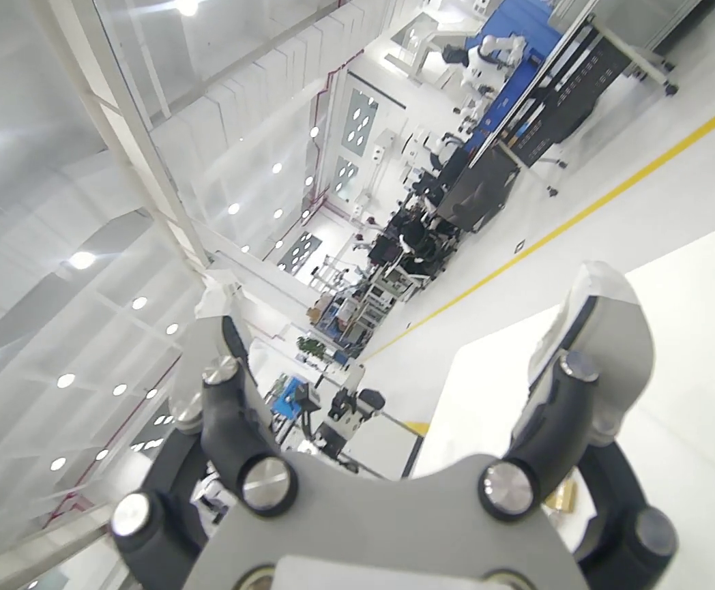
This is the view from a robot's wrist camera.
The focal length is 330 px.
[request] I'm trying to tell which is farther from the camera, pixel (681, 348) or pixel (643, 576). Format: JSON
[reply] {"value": "pixel (681, 348)"}
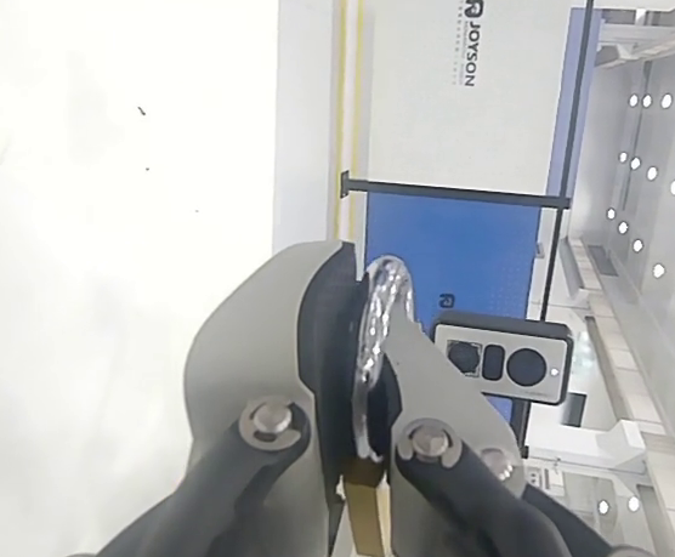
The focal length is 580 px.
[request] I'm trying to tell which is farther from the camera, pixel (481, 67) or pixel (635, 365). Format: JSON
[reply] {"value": "pixel (635, 365)"}
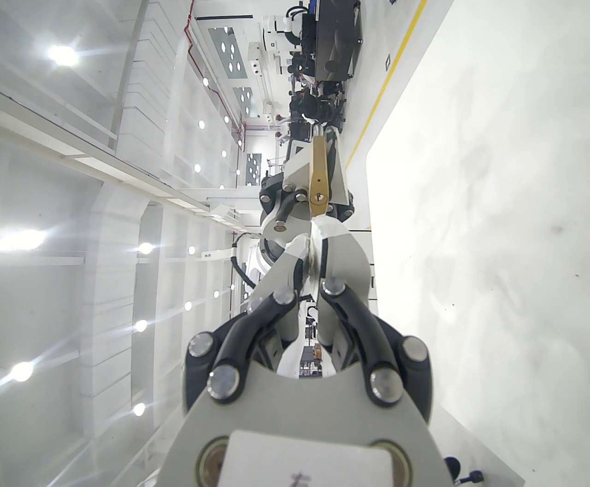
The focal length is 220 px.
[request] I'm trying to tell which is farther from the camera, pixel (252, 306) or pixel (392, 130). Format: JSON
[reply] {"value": "pixel (392, 130)"}
